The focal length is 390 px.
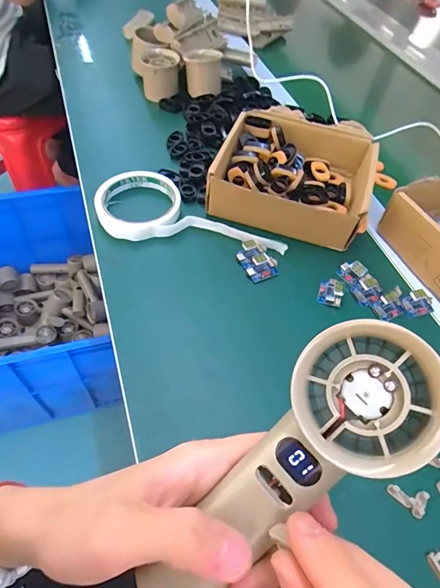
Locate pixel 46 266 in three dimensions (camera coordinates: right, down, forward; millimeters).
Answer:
(-491, -77, 1094)

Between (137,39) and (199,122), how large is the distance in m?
0.161

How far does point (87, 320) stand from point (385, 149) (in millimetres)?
795

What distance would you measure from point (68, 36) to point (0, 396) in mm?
686

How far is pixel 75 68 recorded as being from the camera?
2.030 feet

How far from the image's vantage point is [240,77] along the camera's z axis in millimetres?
633

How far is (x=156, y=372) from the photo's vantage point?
1.590 ft

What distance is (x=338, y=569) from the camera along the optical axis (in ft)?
0.394

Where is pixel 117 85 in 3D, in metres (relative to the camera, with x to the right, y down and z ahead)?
(-0.168, -0.341, 0.631)

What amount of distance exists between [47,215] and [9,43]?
380 millimetres

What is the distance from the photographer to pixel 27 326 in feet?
3.526

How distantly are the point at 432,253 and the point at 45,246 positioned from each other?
974mm

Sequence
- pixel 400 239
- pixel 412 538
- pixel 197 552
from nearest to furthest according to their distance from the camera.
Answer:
pixel 197 552
pixel 412 538
pixel 400 239

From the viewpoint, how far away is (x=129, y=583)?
1.107 feet

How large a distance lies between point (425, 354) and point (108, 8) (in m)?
0.978

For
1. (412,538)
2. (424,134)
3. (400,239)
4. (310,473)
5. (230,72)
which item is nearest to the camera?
(310,473)

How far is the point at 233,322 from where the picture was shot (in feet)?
1.550

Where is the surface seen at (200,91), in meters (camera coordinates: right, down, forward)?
(-0.028, -0.293, 0.559)

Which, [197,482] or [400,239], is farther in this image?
[400,239]

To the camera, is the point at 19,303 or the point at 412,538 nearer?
the point at 412,538

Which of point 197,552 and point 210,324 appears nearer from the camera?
point 197,552

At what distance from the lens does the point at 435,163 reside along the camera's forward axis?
528mm

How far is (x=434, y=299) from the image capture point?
0.383m
